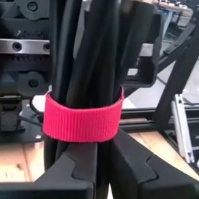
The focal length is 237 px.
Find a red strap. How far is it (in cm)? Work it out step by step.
Location: (84, 117)
Endpoints: (43, 118), (120, 117)
Size in the image = sqrt((120 - 43)^2 + (118 - 117)^2) = 77 px
Real size ≈ 3.0 cm
Depth = focal length * real size / size in the image = 237 * 3.0 / 77 = 9.2 cm
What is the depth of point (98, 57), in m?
0.083
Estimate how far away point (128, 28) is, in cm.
8.6
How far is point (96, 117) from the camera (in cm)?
8.6
